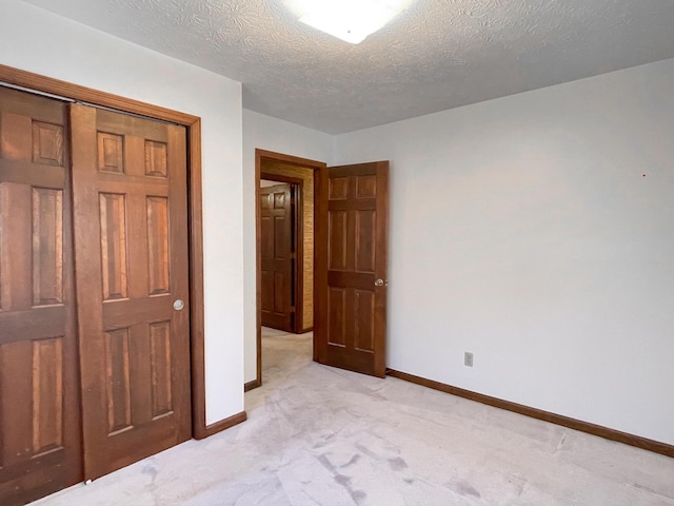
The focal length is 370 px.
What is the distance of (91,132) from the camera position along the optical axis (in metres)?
2.00

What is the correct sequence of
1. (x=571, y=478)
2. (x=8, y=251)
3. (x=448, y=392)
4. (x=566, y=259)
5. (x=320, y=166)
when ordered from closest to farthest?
1. (x=8, y=251)
2. (x=571, y=478)
3. (x=566, y=259)
4. (x=448, y=392)
5. (x=320, y=166)

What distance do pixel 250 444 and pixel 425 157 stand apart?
2768 millimetres

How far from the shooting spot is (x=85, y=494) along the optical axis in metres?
1.95

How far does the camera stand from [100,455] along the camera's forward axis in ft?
6.84

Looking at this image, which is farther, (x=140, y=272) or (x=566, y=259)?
(x=566, y=259)

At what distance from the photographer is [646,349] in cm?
243

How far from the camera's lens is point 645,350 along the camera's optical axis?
2438 millimetres

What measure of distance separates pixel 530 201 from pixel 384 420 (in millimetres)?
2029

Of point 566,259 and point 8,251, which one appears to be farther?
point 566,259

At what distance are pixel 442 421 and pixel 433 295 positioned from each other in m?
1.09

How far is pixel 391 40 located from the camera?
2066 mm

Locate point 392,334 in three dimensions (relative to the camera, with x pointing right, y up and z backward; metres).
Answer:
(0.56, -0.83, -3.72)

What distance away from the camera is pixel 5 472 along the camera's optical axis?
181cm

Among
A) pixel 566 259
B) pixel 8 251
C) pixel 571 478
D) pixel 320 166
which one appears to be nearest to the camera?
pixel 8 251

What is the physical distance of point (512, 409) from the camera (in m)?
2.96

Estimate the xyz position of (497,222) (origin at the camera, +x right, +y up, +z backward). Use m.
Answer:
(1.33, 0.25, -3.04)

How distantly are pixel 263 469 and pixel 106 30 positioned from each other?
8.62 feet

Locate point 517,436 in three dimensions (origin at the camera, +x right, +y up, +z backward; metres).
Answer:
(1.27, -1.29, -2.58)

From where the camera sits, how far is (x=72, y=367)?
2.01 m

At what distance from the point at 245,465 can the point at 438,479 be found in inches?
44.8

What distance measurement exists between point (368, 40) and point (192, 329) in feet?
6.88
